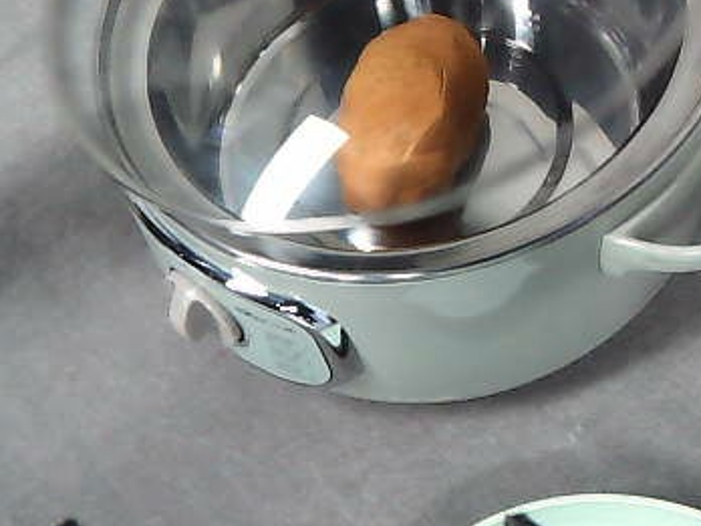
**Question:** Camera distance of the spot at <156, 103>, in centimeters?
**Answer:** roughly 37.7 cm

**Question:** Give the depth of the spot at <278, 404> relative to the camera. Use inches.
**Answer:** roughly 16.8 in

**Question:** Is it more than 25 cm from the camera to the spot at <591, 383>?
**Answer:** yes

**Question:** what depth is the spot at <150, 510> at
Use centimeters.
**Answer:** roughly 41.3 cm

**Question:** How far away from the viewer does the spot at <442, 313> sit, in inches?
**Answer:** roughly 12.4 in

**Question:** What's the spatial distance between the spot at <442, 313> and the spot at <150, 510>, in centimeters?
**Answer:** roughly 18.6 cm

